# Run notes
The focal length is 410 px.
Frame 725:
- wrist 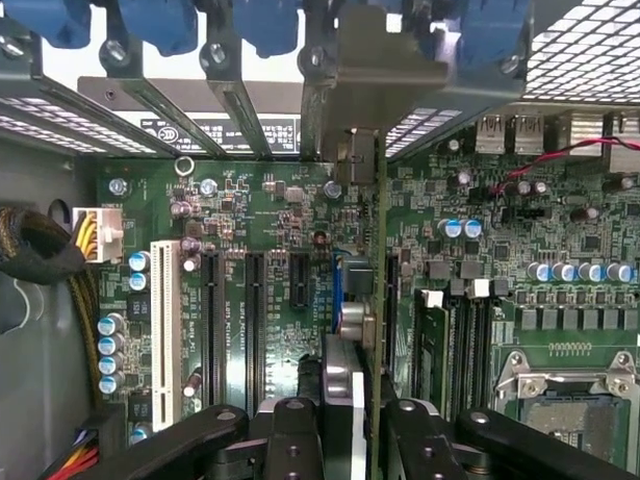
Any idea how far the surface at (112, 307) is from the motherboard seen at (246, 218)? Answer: Approximately 7.6 cm.
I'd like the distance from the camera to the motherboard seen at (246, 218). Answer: Approximately 19.3 cm.
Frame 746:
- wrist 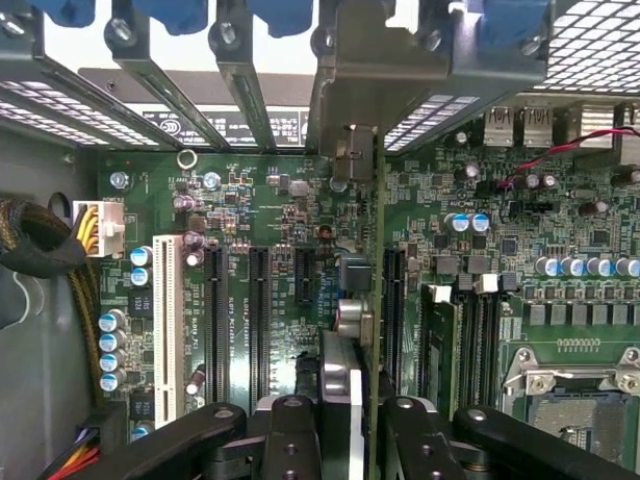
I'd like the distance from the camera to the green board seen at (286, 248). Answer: Approximately 19.2 cm.
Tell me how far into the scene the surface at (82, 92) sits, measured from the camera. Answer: Approximately 10.3 cm.
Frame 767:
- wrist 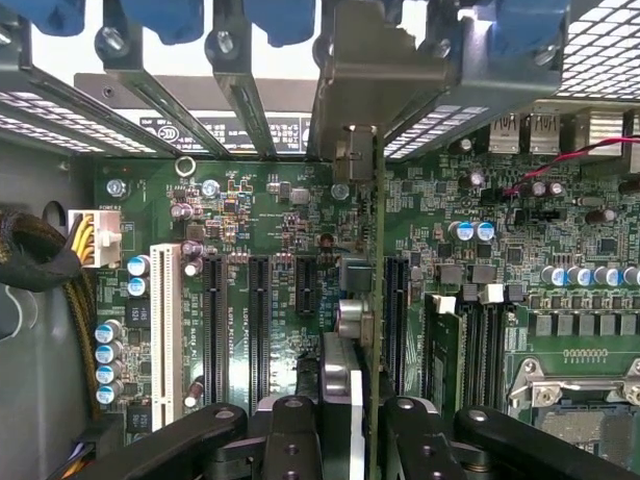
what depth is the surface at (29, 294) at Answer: Approximately 14.0 cm.
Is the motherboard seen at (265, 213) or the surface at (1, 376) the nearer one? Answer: The surface at (1, 376).
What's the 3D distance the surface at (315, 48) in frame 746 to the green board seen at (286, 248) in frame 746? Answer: Approximately 11.8 cm.
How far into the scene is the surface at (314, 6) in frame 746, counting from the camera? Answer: Approximately 7.4 cm.
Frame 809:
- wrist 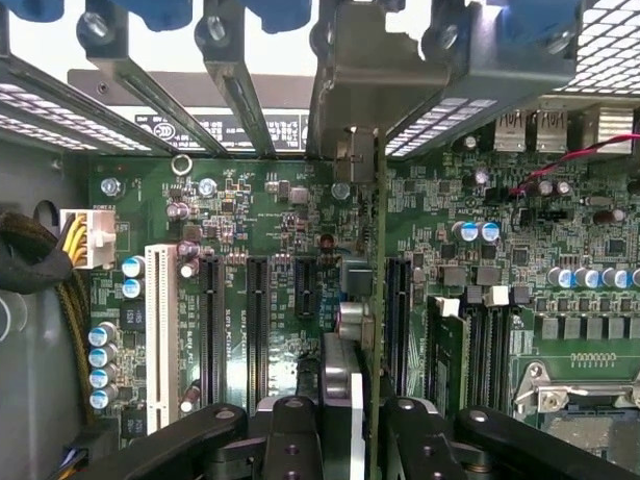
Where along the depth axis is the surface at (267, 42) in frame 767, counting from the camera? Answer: Approximately 7.4 cm.
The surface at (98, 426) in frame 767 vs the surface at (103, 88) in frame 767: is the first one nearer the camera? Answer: No.
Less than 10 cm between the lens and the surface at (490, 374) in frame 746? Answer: No.
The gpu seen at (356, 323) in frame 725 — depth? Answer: Approximately 13.3 cm.
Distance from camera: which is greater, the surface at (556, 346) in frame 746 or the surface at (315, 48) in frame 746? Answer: The surface at (556, 346) in frame 746.
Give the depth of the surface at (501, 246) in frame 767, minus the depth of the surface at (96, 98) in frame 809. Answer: 9.4 cm.
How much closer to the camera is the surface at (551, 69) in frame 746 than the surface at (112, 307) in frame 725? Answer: 5.6 cm.
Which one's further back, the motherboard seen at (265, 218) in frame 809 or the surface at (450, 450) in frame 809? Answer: The motherboard seen at (265, 218) in frame 809.
